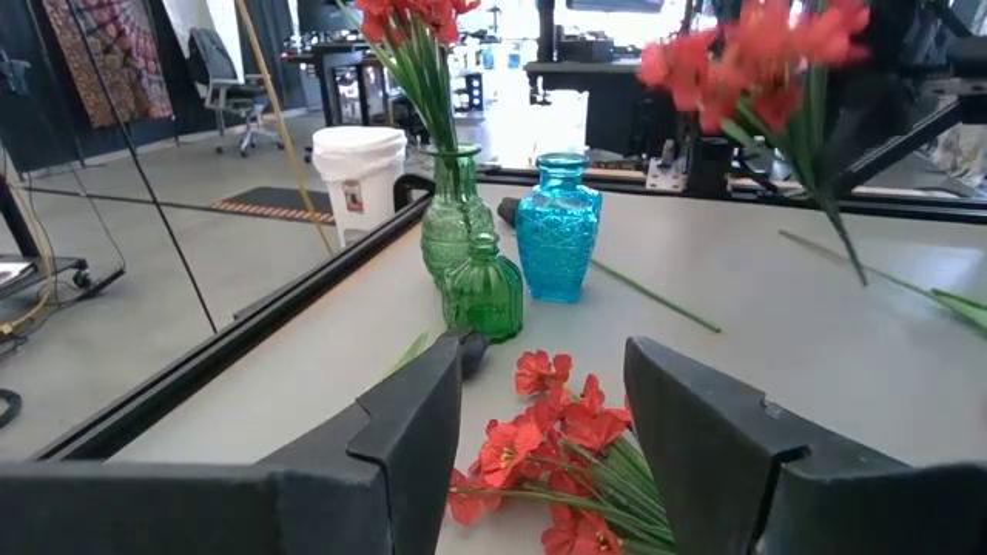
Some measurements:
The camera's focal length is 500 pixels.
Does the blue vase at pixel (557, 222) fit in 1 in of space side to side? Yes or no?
no
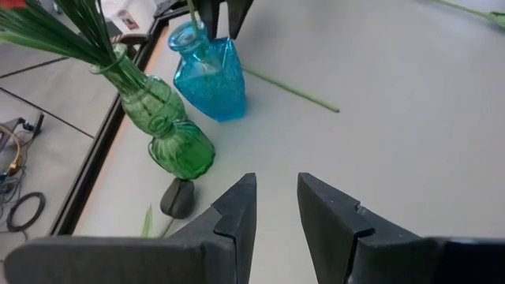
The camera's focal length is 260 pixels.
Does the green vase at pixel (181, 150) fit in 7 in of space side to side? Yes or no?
yes
